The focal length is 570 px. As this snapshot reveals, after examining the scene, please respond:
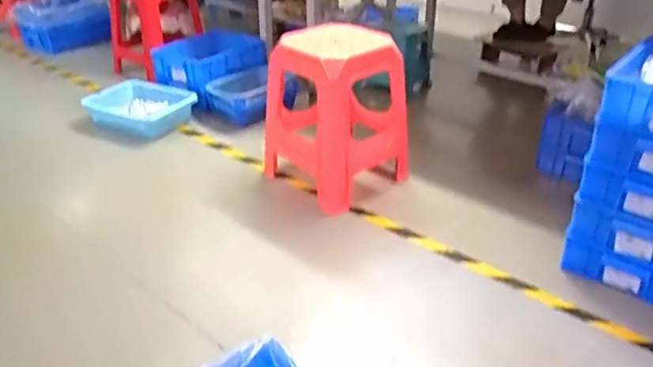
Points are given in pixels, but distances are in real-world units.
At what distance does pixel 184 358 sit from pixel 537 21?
2118 mm

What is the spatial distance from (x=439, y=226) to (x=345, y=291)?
31.1cm

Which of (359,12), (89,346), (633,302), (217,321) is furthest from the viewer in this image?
(359,12)

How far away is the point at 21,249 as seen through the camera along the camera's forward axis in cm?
162.2

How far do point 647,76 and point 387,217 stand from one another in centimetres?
71.8

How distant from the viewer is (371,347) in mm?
1538

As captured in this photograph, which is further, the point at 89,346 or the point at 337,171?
the point at 337,171

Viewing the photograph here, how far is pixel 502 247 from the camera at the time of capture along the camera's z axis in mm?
1466

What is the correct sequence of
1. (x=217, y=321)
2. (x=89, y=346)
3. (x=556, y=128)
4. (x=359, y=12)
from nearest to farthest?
(x=89, y=346) < (x=217, y=321) < (x=556, y=128) < (x=359, y=12)

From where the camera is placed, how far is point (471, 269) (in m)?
1.473

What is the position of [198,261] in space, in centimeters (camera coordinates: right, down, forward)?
(-33.7, 20.6, 151.2)

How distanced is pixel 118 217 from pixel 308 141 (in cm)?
66.8

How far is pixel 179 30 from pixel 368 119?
1.241m

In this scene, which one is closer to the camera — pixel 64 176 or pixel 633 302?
pixel 633 302

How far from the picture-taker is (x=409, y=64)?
241.3 centimetres

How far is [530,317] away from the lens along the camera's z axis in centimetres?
138.8

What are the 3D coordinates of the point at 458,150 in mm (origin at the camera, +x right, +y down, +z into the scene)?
(521, -130, 2262)

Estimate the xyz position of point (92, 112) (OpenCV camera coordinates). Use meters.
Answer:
(-0.871, -0.264, 2.132)

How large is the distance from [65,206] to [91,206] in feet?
0.255

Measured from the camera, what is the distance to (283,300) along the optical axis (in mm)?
1554

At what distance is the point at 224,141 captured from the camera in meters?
2.035

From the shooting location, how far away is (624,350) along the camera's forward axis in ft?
4.109
